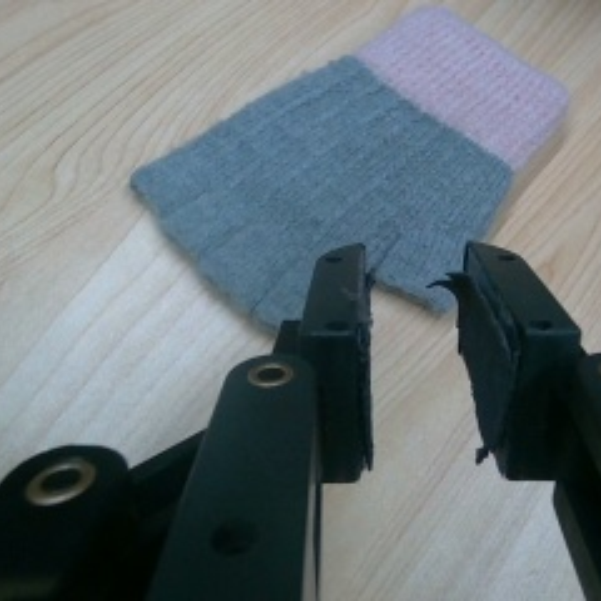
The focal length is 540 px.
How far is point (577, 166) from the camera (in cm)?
22.3
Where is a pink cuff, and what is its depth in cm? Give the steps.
Pixel: (434, 58)
Edges: (390, 30), (549, 134)
Apparent size = √((549 - 390)² + (134 - 30)²) = 190 px
True size ≈ 7.8 cm
Depth = focal length × true size / apparent size = 540 × 7.8 / 190 = 22.2 cm
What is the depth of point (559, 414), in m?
0.082
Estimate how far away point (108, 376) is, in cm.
16.4
